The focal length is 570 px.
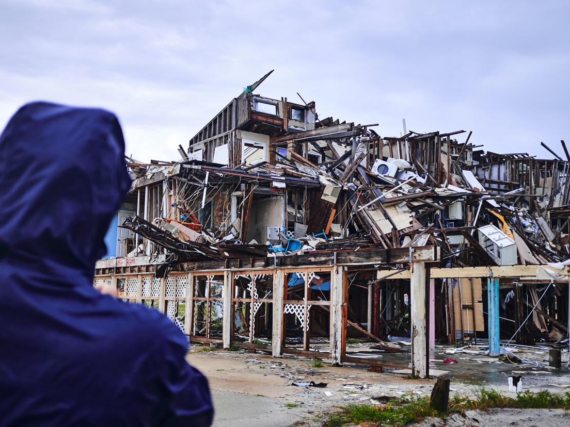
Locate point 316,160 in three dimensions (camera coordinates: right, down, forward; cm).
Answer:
(160, -270, 2886)

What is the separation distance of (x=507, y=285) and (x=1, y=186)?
21.0 m

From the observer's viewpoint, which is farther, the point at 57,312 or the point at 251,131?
the point at 251,131

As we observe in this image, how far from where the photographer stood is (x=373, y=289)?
2058 cm

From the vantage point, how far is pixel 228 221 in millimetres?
20231

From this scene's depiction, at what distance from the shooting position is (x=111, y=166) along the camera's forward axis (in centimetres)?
145

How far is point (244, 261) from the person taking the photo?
15849 millimetres

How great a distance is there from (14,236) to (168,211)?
18813 millimetres

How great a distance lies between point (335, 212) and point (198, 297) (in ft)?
22.3

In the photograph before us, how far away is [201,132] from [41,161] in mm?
30410

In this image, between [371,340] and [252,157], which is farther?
[252,157]

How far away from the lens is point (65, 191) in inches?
52.5

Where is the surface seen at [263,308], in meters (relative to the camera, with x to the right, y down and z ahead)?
(-0.85, 3.76, 22.66)

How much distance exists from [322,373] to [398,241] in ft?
32.5

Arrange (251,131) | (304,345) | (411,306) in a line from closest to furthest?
(411,306)
(304,345)
(251,131)

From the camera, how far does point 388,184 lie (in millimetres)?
24494

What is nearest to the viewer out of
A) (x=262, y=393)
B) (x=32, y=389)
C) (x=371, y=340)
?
(x=32, y=389)

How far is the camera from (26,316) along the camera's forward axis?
128 centimetres

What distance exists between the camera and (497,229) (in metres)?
21.1

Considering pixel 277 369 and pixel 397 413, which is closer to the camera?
pixel 397 413

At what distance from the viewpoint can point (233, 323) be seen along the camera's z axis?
16.7 m

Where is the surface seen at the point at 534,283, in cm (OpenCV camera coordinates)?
(822, 231, 1902)

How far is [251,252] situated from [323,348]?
3.78m
